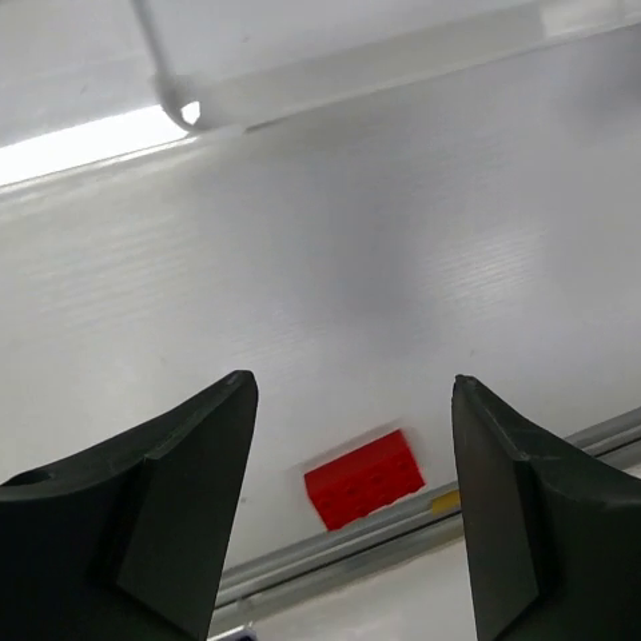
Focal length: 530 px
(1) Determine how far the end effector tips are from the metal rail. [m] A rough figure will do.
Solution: 0.23
